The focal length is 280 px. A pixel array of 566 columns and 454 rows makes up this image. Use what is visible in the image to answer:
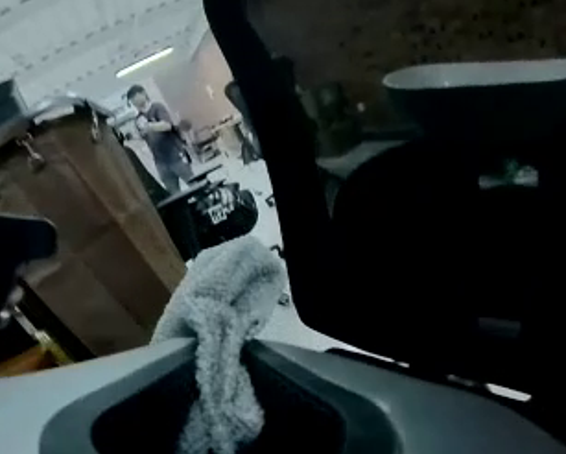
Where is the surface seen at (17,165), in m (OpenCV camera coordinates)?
(-0.467, -0.101, 0.353)

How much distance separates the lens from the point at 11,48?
1887mm

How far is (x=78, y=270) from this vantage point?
468 mm

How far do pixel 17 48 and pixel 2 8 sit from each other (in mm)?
850

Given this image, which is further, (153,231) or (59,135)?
(153,231)

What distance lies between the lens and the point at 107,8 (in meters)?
2.419

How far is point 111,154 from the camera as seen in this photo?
0.545 meters

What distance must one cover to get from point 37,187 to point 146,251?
25.5 cm

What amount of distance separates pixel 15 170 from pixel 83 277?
0.250 m

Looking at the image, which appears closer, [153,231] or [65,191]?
[65,191]

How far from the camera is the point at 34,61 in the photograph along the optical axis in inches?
95.58

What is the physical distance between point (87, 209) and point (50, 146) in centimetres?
13.8

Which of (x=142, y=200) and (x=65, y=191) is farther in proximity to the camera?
(x=142, y=200)

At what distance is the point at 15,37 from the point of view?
5.839 ft

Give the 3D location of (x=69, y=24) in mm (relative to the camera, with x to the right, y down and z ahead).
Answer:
(-2524, -2443, 2241)

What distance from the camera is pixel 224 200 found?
1.255 meters

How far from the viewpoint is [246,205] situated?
51.57 inches

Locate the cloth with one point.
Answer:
[220,346]
